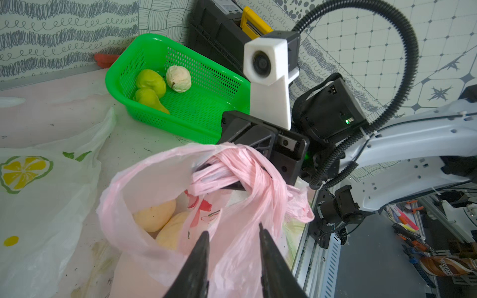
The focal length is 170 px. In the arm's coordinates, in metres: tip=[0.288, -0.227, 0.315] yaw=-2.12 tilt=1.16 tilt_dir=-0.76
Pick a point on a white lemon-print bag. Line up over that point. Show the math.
White lemon-print bag: pixel (50, 173)
Going straight down, the gripper lands at: (167, 267)
Gap right in the picture ≈ -0.203 m
Gap up in the picture ≈ 0.104 m
Picture right, in the arm's axes = (cos(yaw), sin(yaw)) = (cos(-2.12), sin(-2.12)) = (-0.522, -0.853)
Picture up, in the arm's axes = (-sin(yaw), cos(yaw)) = (0.853, -0.522)
Move = gap right · picture right + gap up · picture up = -0.203 · (-0.522, -0.853) + 0.104 · (0.853, -0.522) = (0.195, 0.119) m
New position = tip + move = (0.288, -0.227) + (0.195, 0.119) = (0.483, -0.108) m
Length of the move = √(0.195² + 0.119²) = 0.228 m
Already lined up (within 0.02 m)? 0.228 ≥ 0.02, so no
